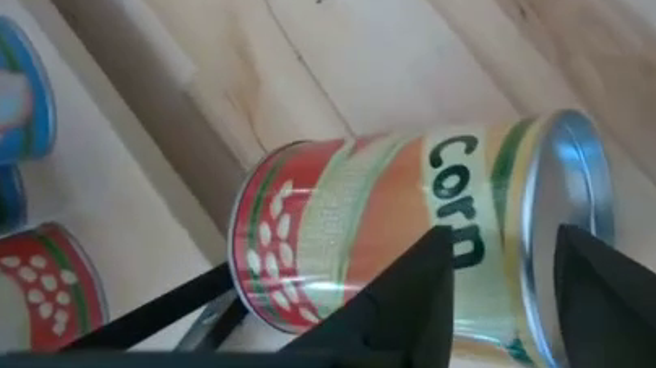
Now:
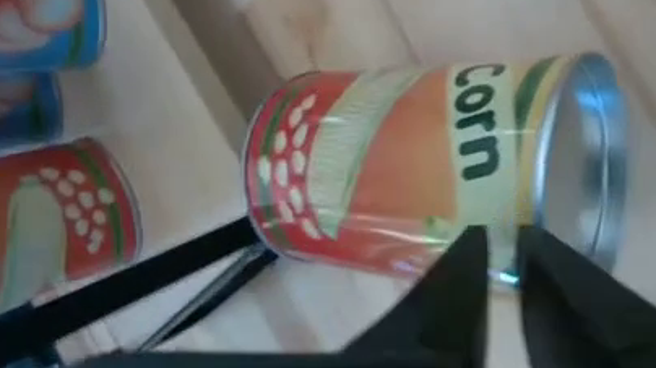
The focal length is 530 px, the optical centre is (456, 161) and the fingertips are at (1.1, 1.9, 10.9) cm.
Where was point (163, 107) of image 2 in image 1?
[114, 187]
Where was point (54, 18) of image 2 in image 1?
[4, 117]
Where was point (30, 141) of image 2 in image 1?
out of view
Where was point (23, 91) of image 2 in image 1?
out of view
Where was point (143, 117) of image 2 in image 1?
[98, 196]
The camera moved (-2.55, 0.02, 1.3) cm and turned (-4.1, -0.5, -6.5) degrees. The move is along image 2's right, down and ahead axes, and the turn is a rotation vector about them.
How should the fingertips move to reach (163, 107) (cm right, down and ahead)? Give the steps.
Match in image 1: (114, 187)
Lens distortion: small
Without the rotation = (114, 187) rotated by (4.1, 0.5, 6.5) degrees = (121, 111)
Shift in x = 121 - 163 = -42 px
Pixels from centre = 121 - 456 = -335 px
Depth = (focal length · move right - pixels from centre · move ahead) / shift = (530 · (-2.55) - (-335) · 1.3) / (-42) = (-1351.5 - (-435.5)) / (-42) = -916 / (-42) = 21.8 cm
Right of the camera = (x - centre x) · depth / focal length = (163 - 456) · 21.8 / 530 = -12.1 cm
Down from the camera = (y - centre y) · depth / focal length = (107 - 161) · 21.8 / 530 = -2.2 cm
From the fingertips = (right, down, depth) - fingertips = (-12.1, -2.2, 21.8) - (1.1, 1.9, 10.9) = (-13.2, -4.1, 10.9) cm
Between the fingers? no
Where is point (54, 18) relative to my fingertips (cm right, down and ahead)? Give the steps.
Match in image 1: (4, 117)
Lens distortion: small
Without the rotation = (4, 117) rotated by (4.1, 0.5, 6.5) degrees = (17, 28)
Shift in x = 17 - 54 = -37 px
Pixels from centre = 17 - 456 = -439 px
Depth = (focal length · move right - pixels from centre · move ahead) / shift = (530 · (-2.55) - (-439) · 1.3) / (-37) = (-1351.5 - (-570.7)) / (-37) = -780.8 / (-37) = 21.1 cm
Right of the camera ≈ -16.2 cm
Down from the camera ≈ -5.8 cm
From the fingertips = (right, down, depth) - fingertips = (-16.2, -5.8, 21.1) - (1.1, 1.9, 10.9) = (-17.3, -7.7, 10.2) cm
Between the fingers? no
